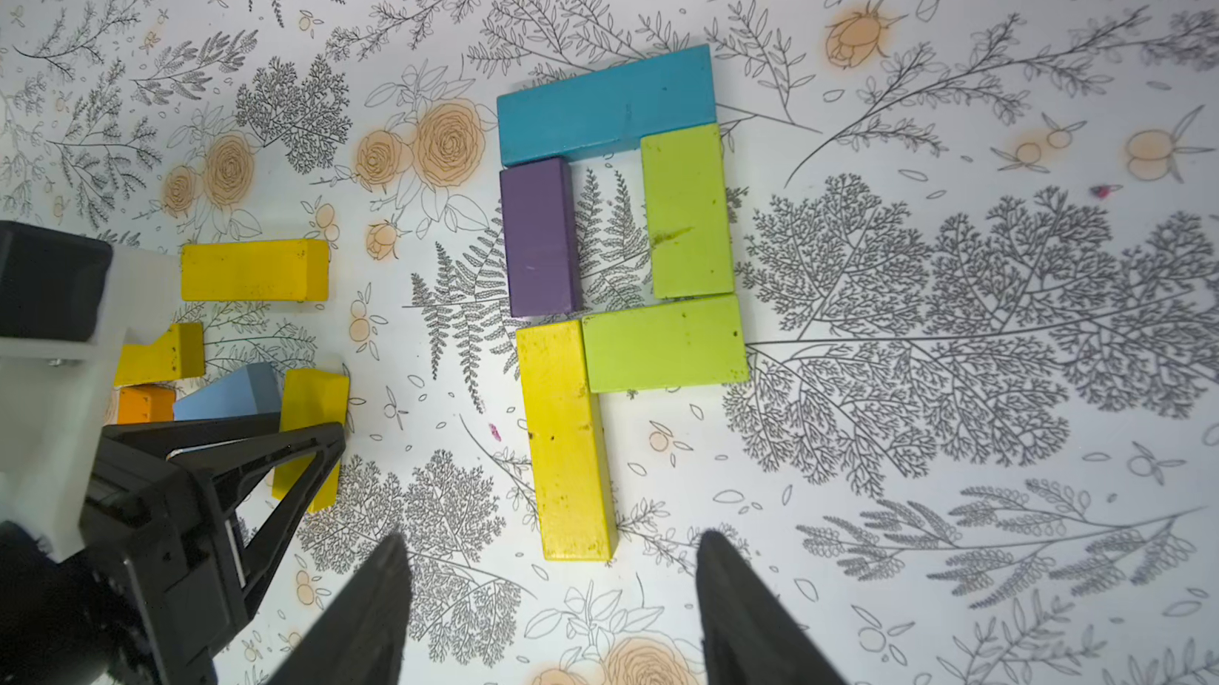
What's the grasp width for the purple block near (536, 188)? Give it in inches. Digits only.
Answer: 1.2
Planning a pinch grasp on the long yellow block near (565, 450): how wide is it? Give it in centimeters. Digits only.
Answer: 3.1
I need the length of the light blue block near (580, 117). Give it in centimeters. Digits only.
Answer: 8.9
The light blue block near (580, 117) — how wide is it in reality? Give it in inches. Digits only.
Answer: 1.2
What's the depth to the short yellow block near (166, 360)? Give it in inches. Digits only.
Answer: 11.1
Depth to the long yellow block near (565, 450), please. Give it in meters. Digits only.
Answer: 0.203
